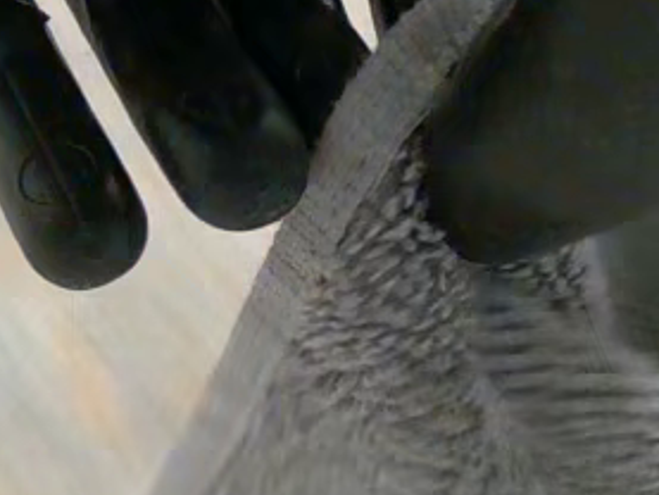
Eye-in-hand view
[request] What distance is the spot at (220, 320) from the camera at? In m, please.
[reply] 0.556
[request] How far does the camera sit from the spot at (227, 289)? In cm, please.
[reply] 56.2
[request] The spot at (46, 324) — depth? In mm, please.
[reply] 549
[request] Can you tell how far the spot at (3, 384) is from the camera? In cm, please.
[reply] 53.7
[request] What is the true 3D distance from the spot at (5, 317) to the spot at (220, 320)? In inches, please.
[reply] 4.9
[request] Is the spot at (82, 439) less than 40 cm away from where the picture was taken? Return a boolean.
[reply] False
